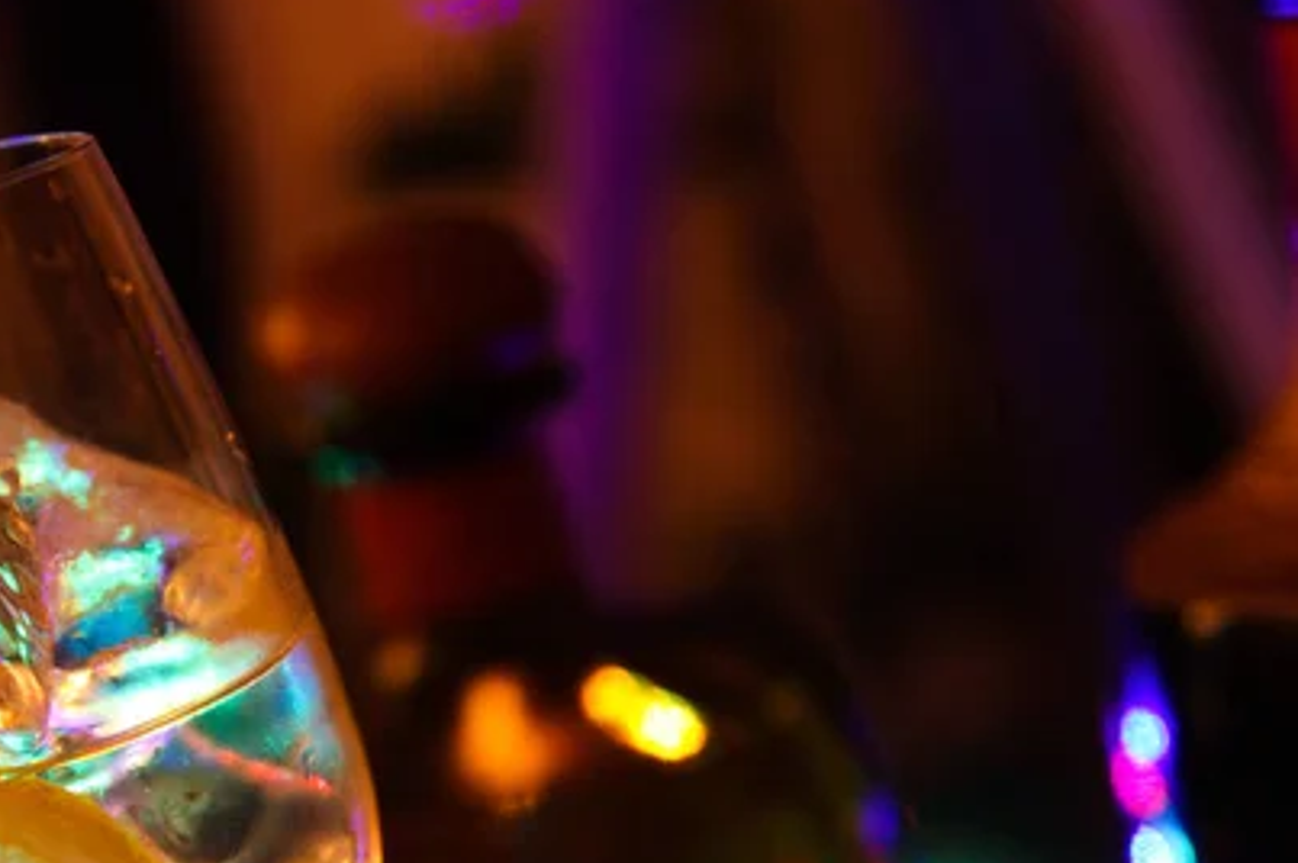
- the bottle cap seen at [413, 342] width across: 4.1 centimetres.
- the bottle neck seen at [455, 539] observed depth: 51.2 centimetres.
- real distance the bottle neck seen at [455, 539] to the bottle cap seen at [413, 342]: 3.5 centimetres.
